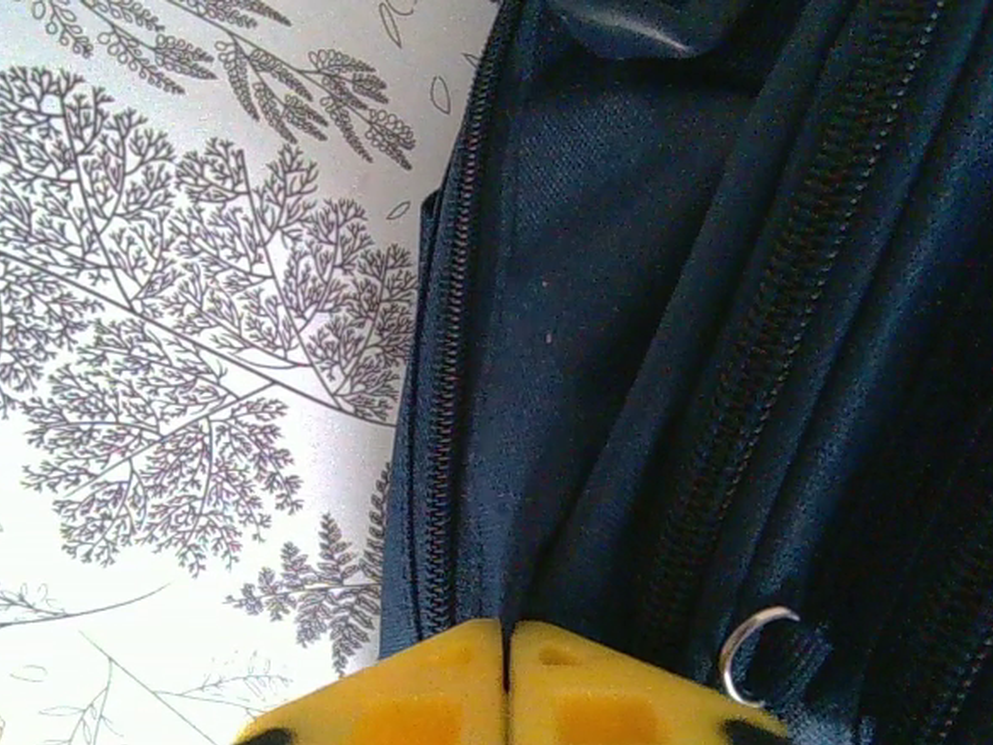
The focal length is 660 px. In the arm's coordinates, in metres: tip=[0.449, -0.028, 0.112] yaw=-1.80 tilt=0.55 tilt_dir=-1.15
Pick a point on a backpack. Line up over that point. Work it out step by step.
Backpack: at (716, 424)
Spot straight below the gripper: (349, 498)
Gap right in the picture ≈ 0.026 m
Gap up in the picture ≈ 0.032 m
Picture right, in the arm's axes = (cos(yaw), sin(yaw)) = (cos(-1.80), sin(-1.80)) = (-0.227, -0.974)
Picture up, in the arm's axes = (-sin(yaw), cos(yaw)) = (0.974, -0.227)
Move = gap right × picture right + gap up × picture up = 0.026 × (-0.227, -0.974) + 0.032 × (0.974, -0.227) = (0.025, -0.033) m
Target = tip + move = (0.449, -0.028) + (0.025, -0.033) = (0.474, -0.061) m
Length of the move = √(0.025² + (-0.033)²) = 0.041 m
Already lined up (within 0.02 m)? 0.041 ≥ 0.02, so no
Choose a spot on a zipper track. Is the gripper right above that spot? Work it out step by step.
Zipper track: at (871, 101)
Spot straight below the gripper: (349, 498)
Gap right in the picture ≈ 0.042 m
Gap up in the picture ≈ 0.074 m
Picture right, in the arm's axes = (cos(yaw), sin(yaw)) = (cos(-1.80), sin(-1.80)) = (-0.227, -0.974)
Picture up, in the arm's axes = (-sin(yaw), cos(yaw)) = (0.974, -0.227)
Move = gap right × picture right + gap up × picture up = 0.042 × (-0.227, -0.974) + 0.074 × (0.974, -0.227) = (0.063, -0.058) m
Target = tip + move = (0.449, -0.028) + (0.063, -0.058) = (0.512, -0.086) m
Length of the move = √(0.063² + (-0.058)²) = 0.086 m
Lined up (within 0.02 m)? 0.086 ≥ 0.02, so no
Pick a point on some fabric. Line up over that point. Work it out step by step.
Fabric: at (187, 182)
Spot straight below the gripper: (349, 498)
Gap right in the picture ≈ -0.034 m
Gap up in the picture ≈ 0.078 m
Picture right, in the arm's axes = (cos(yaw), sin(yaw)) = (cos(-1.80), sin(-1.80)) = (-0.227, -0.974)
Picture up, in the arm's axes = (-sin(yaw), cos(yaw)) = (0.974, -0.227)
Move = gap right × picture right + gap up × picture up = -0.034 × (-0.227, -0.974) + 0.078 × (0.974, -0.227) = (0.084, 0.015) m
Target = tip + move = (0.449, -0.028) + (0.084, 0.015) = (0.533, -0.013) m
Length of the move = √(0.084² + 0.015²) = 0.085 m
Already lined up (within 0.02 m)? 0.085 ≥ 0.02, so no
